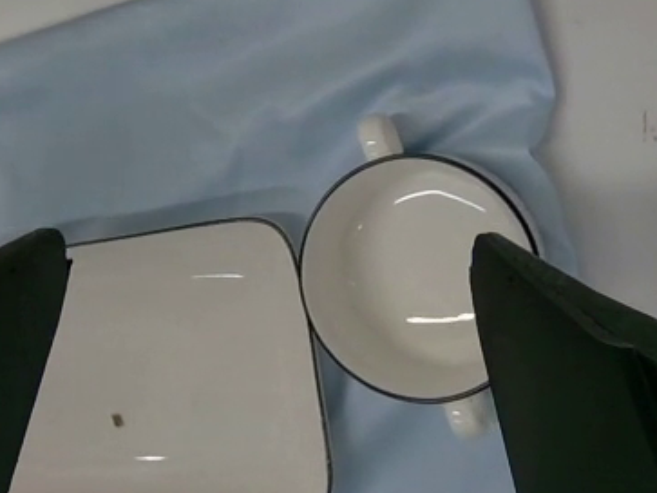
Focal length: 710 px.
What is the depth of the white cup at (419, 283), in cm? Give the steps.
Real size: about 10.7 cm
Opposite edges: (364, 384), (481, 172)
Size in pixels = sqrt((481 - 364)^2 + (384 - 172)^2) = 242 px
Depth = focal length * real size / size in pixels = 710 * 10.7 / 242 = 31.4 cm
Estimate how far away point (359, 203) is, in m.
0.328
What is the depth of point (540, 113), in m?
0.326
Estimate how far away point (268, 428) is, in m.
0.365
